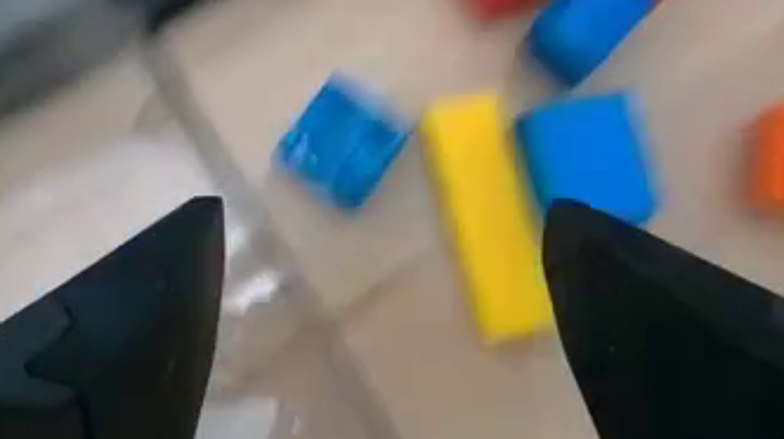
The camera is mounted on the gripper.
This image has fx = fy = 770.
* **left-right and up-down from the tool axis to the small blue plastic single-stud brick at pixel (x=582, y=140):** 2.7 inches right; 1.2 inches down
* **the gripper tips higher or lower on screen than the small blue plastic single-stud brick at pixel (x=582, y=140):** lower
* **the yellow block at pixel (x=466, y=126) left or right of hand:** right
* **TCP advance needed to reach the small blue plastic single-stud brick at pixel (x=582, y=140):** 4.5 inches
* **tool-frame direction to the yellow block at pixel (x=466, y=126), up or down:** down
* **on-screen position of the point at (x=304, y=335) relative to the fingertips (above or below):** below
